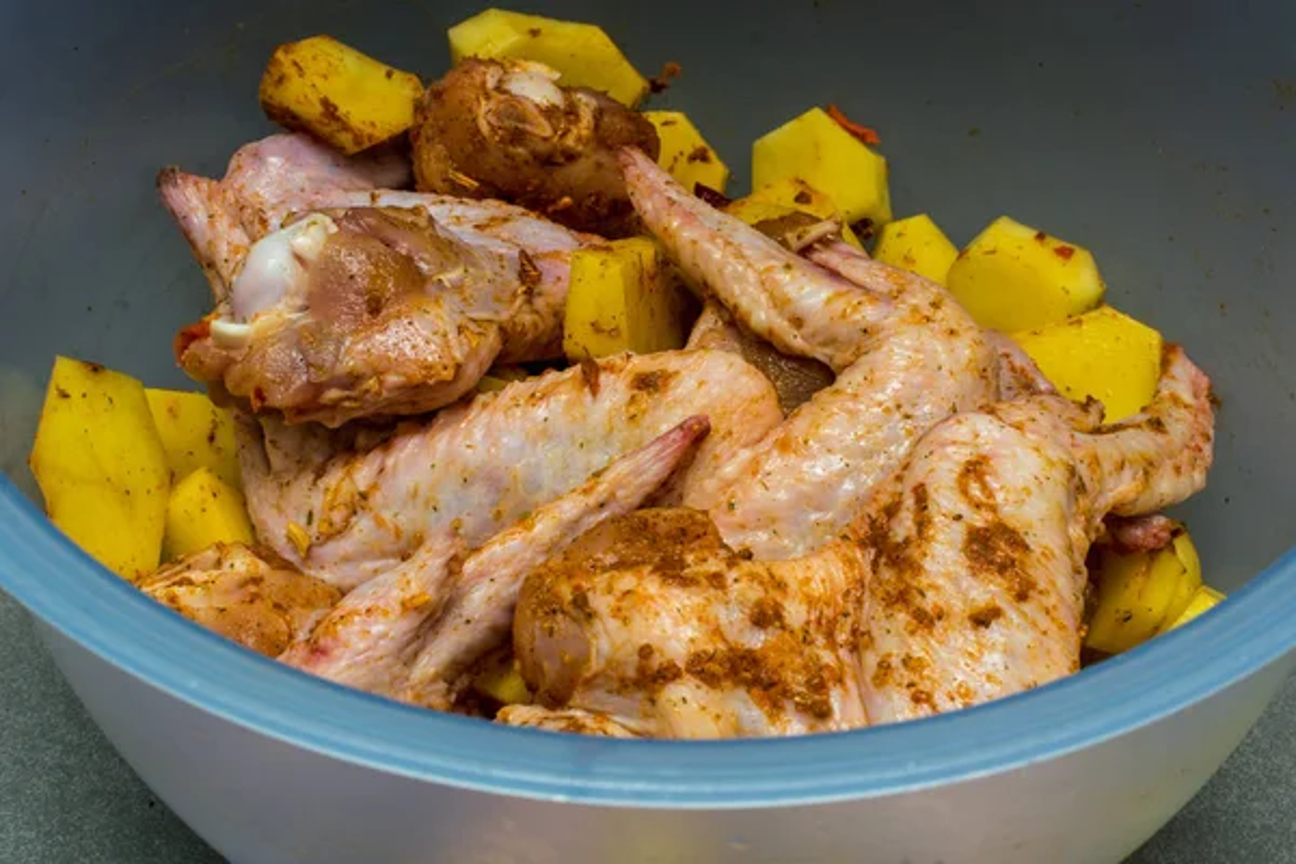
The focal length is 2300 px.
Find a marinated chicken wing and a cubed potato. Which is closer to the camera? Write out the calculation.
Marinated chicken wing: pixel (871, 590), depth ~ 52.0 cm
Cubed potato: pixel (102, 465), depth ~ 59.5 cm
Comparison: 52.0 < 59.5
Closer: marinated chicken wing
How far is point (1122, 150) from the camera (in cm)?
66.4
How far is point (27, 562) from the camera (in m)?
0.451
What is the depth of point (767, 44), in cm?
69.9
